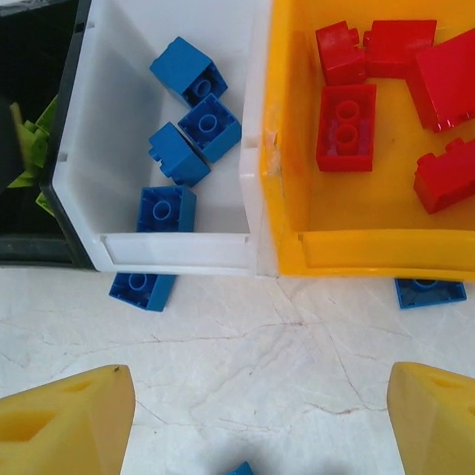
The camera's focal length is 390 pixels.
[request] From the camera's viewpoint, should the studs-up blue brick at (x=183, y=67) be moved right or left to close the sideways gap to the small blue brick at (x=416, y=294)?
[reply] Right
[request] In image terms, which way, right or left, should the gripper shift to go from the small blue brick at (x=416, y=294) over to the studs-up blue brick at (x=183, y=67)?
[reply] Left
[request] Were the photo printed and hung upside down on a wall, which of the small blue brick at (x=416, y=294) or the studs-up blue brick at (x=183, y=67) would be seen nearer the ceiling?
[reply] The small blue brick
[request] If the items were listed from top to bottom as they appear in the image, would the small blue brick at (x=416, y=294) come before the studs-up blue brick at (x=183, y=67)?
[reply] No
